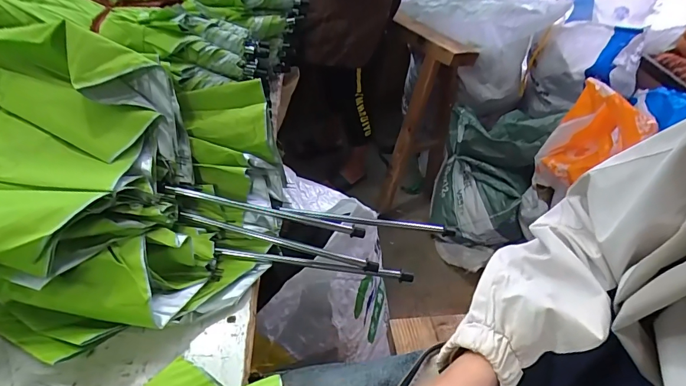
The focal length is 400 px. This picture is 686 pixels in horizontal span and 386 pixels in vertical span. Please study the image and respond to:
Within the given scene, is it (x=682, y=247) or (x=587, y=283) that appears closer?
(x=682, y=247)

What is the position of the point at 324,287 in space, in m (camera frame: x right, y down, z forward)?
(-0.030, 0.152, 0.639)

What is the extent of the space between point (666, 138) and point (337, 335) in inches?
21.09

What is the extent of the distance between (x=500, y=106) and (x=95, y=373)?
1.521 m

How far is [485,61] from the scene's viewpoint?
1348 mm

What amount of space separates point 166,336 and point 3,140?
25.4 centimetres

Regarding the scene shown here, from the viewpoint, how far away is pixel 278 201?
0.544 m

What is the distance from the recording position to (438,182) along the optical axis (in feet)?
5.030

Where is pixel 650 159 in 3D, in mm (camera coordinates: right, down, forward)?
(253, -28, 328)

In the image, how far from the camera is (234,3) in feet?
2.343

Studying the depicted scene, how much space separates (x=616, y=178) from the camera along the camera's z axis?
345mm

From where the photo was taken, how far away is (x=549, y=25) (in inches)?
51.48

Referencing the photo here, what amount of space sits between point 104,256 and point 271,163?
23.0cm

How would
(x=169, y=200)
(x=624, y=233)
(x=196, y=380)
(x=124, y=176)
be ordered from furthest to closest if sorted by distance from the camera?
(x=169, y=200)
(x=124, y=176)
(x=196, y=380)
(x=624, y=233)

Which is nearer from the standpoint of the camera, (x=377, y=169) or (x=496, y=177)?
(x=496, y=177)

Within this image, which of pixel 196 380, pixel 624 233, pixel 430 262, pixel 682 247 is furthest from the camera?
pixel 430 262

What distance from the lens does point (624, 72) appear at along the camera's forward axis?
1280mm

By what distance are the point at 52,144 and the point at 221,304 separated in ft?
0.784

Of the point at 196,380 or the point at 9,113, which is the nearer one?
the point at 196,380

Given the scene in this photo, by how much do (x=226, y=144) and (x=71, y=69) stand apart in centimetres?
17.7

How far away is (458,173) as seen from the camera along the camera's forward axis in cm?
147.6

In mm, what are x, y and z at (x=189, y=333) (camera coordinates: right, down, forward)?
(-161, 147, 417)

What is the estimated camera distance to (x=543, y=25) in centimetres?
131.8
